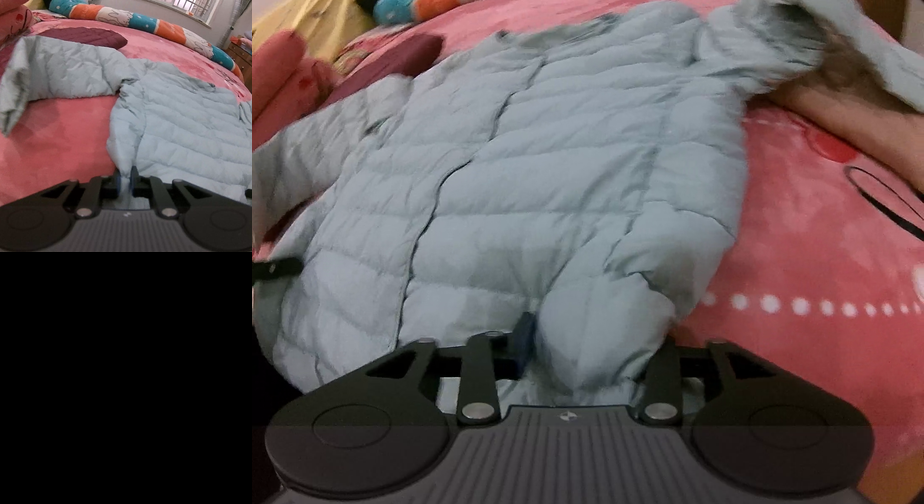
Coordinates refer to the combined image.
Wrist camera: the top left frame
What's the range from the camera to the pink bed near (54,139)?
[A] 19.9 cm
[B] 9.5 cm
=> [A]
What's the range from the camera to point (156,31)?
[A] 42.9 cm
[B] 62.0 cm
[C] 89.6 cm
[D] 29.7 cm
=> [C]
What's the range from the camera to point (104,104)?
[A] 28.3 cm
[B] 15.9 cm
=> [A]
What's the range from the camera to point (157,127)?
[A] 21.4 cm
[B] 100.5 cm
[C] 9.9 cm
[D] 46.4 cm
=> [A]
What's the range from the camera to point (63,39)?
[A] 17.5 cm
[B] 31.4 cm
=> [B]
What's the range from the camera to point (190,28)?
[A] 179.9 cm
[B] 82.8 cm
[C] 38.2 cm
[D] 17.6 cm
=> [A]
